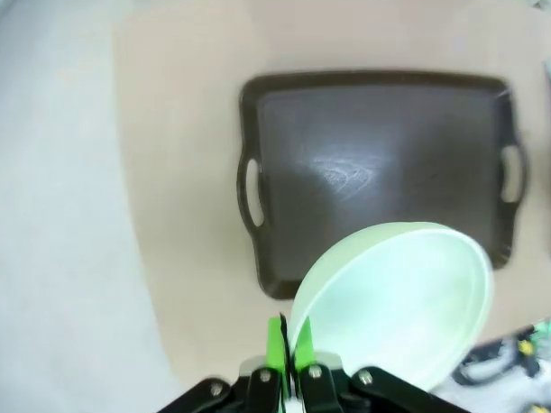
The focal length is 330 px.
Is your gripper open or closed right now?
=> My gripper is nearly closed, with its fingers pinching the rim of a bowl.
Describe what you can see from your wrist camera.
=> I'm holding a pale green bowl by its rim with bright green-tipped fingers. Below it is a dark rectangular tray with a handle at each end, lying on a beige surface. There is a whitish area to the left and some partly visible black, yellow and green items at the lower right.
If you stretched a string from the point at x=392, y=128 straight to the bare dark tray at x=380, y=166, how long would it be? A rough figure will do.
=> Somewhere around 57mm.
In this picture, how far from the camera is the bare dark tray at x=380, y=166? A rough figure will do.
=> It's about 436mm away.
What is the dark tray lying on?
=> A beige, mat-like surface
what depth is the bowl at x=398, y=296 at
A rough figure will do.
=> Roughly 179mm from the viewpoint.
